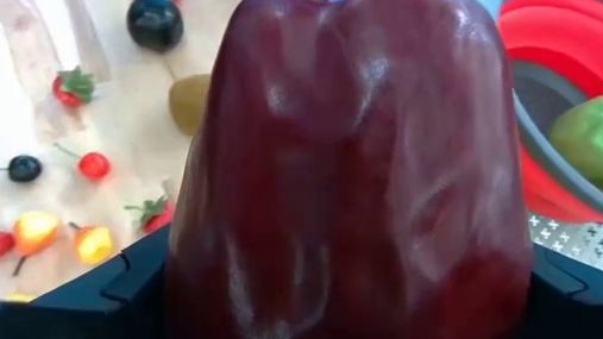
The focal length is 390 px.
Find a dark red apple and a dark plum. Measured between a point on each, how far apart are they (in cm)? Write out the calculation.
Dark red apple: pixel (349, 159), depth ≈ 6.0 cm
Dark plum: pixel (154, 18), depth ≈ 39.7 cm
Gap in the image plane ≈ 20.8 cm
Depth gap = 39.7 - 6.0 = 33.7 cm
Straight-line distance = √(gap in the image plane² + depth gap²) = √(20.8² + 33.7²) = 39.6 cm
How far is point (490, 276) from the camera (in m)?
0.061
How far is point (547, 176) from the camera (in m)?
0.210
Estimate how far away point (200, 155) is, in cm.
6.7
